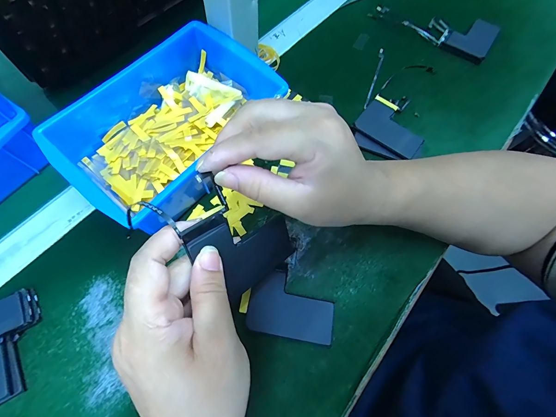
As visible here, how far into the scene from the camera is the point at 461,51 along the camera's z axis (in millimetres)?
387

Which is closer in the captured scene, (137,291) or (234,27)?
(137,291)

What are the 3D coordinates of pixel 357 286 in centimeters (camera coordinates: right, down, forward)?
(7.4, 7.4, 25.6)

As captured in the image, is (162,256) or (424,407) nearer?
(162,256)

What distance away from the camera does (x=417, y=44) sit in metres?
0.39

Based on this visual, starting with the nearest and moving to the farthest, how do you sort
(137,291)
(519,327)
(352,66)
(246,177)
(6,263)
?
(137,291) → (246,177) → (519,327) → (6,263) → (352,66)

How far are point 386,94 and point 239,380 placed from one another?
343mm

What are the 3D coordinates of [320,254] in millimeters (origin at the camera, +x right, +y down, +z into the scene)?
(42, 46, 265)

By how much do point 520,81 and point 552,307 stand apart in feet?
1.14

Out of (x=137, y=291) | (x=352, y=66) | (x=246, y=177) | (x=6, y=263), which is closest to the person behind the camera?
(x=137, y=291)

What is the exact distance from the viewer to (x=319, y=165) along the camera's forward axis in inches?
5.76

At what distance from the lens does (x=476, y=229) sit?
0.23 m

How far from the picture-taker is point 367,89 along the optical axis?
0.35 meters

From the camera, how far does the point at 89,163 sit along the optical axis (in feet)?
0.92

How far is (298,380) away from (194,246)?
15.2cm

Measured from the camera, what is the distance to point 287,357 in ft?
0.76

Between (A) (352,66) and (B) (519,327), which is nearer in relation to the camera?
(B) (519,327)

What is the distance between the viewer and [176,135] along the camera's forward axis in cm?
27.1

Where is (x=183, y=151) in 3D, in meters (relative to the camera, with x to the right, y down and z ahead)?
(-0.098, -0.058, 0.274)

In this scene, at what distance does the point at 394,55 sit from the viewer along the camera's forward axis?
37.4 cm

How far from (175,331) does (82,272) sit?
185 mm

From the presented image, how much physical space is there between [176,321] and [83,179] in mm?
156

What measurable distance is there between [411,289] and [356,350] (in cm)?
7.9
